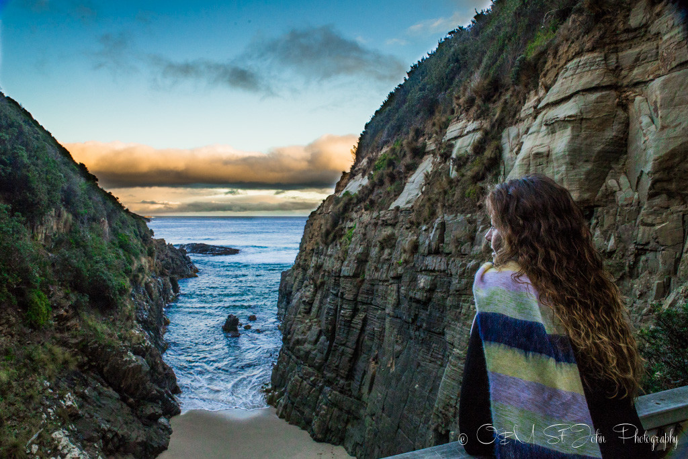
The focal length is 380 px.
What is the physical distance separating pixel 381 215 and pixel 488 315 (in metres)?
12.0

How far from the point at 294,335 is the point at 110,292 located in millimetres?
7730

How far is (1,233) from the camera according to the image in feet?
38.4

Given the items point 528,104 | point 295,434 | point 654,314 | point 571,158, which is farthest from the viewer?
point 295,434

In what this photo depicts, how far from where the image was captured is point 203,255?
220 ft

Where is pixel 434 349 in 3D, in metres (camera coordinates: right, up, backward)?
(2.29, -3.03, -9.71)

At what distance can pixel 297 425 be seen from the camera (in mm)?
14039

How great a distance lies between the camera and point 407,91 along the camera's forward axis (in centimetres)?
2414

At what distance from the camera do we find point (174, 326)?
84.4ft

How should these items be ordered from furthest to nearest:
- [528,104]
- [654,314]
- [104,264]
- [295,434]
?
[104,264]
[295,434]
[528,104]
[654,314]

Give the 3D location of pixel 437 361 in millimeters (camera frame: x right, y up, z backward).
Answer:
(2329, -3290, -9516)

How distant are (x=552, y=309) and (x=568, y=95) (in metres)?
7.91

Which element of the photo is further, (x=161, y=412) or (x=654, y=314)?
(x=161, y=412)

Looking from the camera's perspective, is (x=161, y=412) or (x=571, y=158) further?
(x=161, y=412)

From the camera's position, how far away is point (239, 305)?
103 ft

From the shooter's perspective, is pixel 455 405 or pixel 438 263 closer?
pixel 455 405

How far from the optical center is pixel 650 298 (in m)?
6.12

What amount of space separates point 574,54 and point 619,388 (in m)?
8.74

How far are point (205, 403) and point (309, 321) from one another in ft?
18.4

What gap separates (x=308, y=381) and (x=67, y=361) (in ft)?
25.4

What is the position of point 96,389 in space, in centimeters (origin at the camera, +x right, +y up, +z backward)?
(-779, -503, -1205)

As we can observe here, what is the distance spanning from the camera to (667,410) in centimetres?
251

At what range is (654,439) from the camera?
231 centimetres
